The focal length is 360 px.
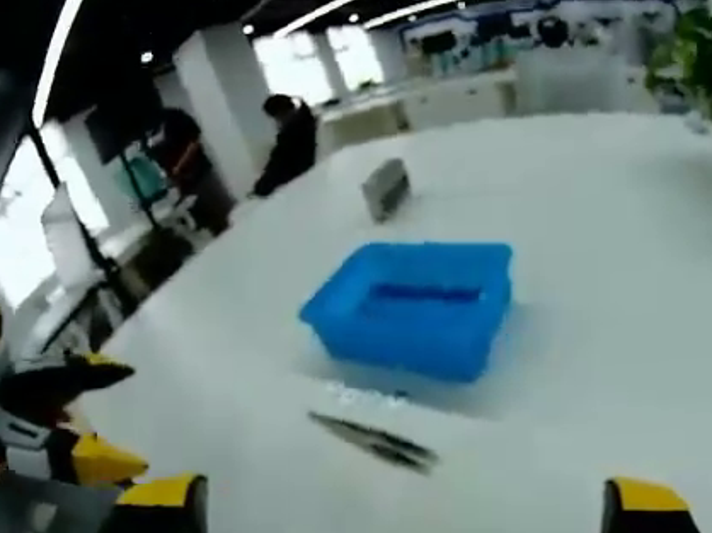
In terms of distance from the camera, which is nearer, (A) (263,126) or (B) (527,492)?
(B) (527,492)

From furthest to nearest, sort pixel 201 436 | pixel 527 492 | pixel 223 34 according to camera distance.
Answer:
pixel 223 34 > pixel 201 436 > pixel 527 492

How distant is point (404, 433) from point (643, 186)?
1.644 ft

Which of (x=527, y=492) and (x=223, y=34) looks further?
(x=223, y=34)

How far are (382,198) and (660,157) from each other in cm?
53.6

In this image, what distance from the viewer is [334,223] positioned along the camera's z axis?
1.934 feet

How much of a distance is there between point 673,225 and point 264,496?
52.5cm

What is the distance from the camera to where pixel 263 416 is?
29.2cm

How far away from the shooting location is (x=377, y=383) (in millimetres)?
285

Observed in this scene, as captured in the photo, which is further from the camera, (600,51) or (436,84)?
(436,84)

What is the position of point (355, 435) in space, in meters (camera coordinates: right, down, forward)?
(-0.003, 0.125, 0.249)

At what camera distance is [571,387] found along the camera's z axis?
0.709ft

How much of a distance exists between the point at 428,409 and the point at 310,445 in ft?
0.313

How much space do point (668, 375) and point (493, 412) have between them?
0.144 meters

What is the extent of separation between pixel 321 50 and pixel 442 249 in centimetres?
534.0

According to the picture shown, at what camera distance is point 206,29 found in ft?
8.868

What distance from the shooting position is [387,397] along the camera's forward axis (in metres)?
0.270

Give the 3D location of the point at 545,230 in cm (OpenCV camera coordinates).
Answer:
(22.6, -4.8, 39.1)

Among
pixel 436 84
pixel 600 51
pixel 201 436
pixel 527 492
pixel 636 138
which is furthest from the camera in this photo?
pixel 436 84

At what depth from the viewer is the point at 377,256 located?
39.1 cm

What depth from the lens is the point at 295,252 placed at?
546 millimetres

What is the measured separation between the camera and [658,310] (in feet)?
0.771

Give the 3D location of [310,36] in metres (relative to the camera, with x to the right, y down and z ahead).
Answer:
(-0.751, -3.346, 4.457)
